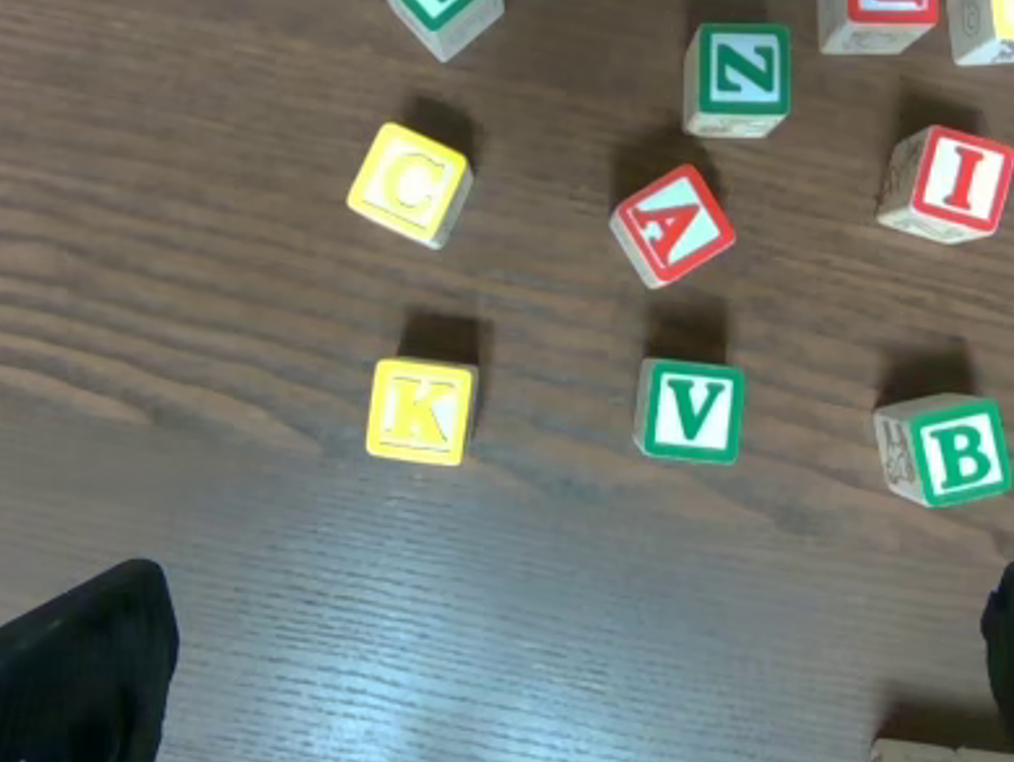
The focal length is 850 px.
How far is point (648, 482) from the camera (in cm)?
29.5
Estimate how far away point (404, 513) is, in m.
0.292
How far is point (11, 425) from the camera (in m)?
0.288
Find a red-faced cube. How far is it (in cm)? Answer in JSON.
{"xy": [674, 232], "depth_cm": 26.7}
